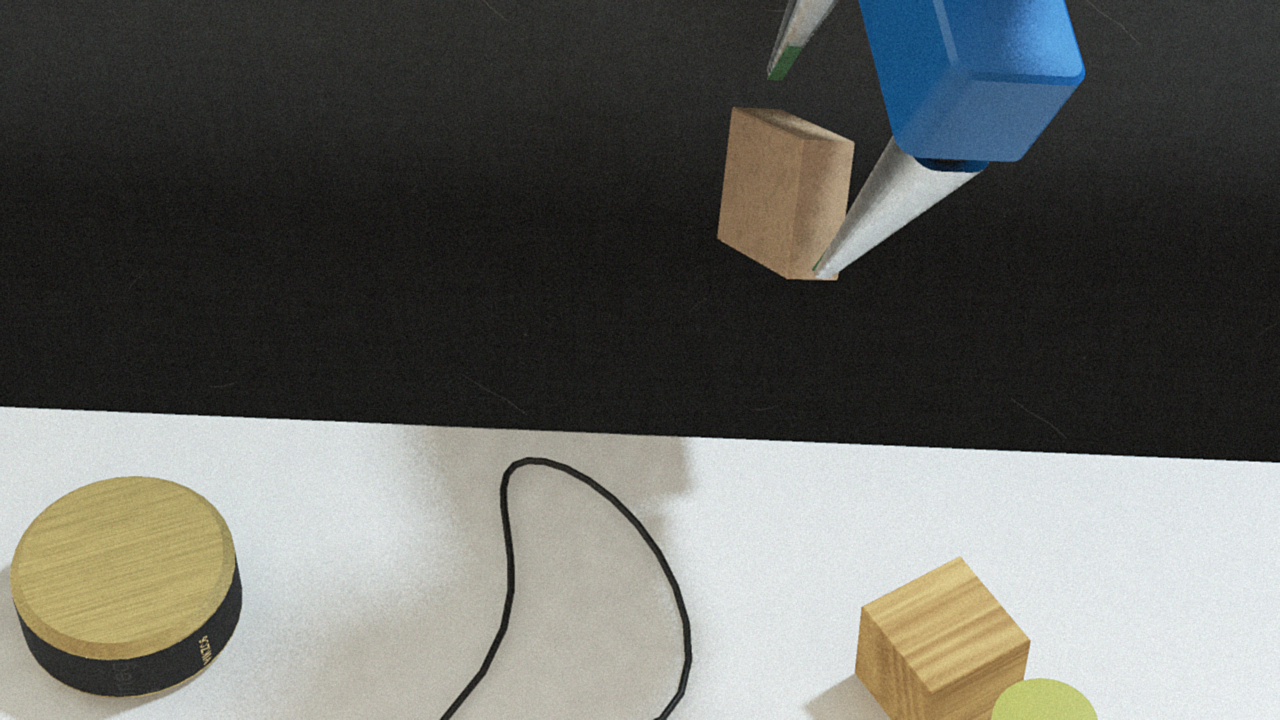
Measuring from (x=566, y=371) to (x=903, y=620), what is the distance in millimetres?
308

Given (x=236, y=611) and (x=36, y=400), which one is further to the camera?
(x=36, y=400)

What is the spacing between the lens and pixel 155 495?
3.567 feet

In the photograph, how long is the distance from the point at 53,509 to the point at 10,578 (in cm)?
3.3

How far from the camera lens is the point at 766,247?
107.8 centimetres

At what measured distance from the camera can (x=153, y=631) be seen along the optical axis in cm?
104.7

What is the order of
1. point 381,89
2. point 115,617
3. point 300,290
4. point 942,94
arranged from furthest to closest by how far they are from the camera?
point 300,290
point 381,89
point 115,617
point 942,94

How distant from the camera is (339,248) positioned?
1.25 m

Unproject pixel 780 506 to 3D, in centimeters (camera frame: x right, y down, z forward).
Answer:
(5.6, 5.9, 112.8)

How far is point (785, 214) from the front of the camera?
1.06 m

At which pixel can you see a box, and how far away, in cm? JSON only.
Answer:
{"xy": [783, 190], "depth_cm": 106.4}

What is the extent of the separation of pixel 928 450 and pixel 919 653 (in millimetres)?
137

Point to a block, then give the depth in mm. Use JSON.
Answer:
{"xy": [939, 647], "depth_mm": 1031}

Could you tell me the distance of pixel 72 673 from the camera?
1.06 meters

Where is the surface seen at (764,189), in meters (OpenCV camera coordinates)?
(0.048, -0.065, 1.080)

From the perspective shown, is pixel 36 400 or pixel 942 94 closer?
pixel 942 94

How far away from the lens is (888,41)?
3.123 feet

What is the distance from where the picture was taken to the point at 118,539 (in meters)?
1.07

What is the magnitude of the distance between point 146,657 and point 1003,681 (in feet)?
1.04
